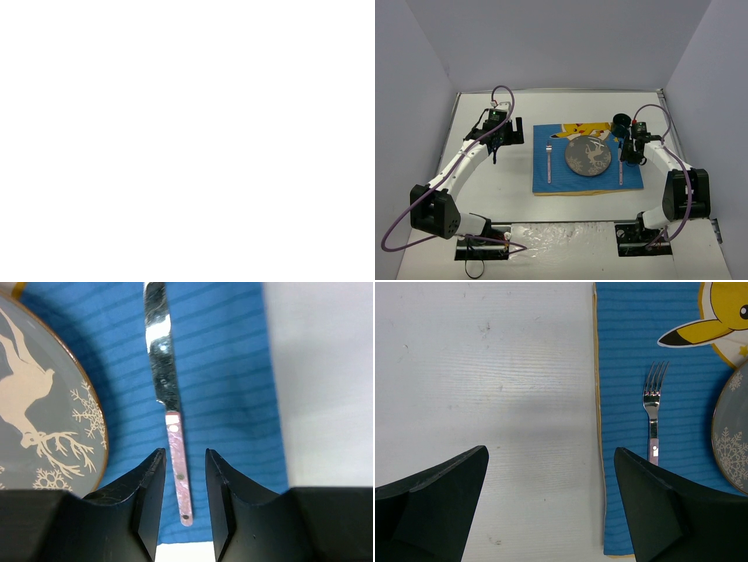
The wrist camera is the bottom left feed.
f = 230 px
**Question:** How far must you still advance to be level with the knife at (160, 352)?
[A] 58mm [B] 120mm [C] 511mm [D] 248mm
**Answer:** [A] 58mm

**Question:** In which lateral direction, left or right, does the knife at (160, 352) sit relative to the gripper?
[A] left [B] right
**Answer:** [A] left

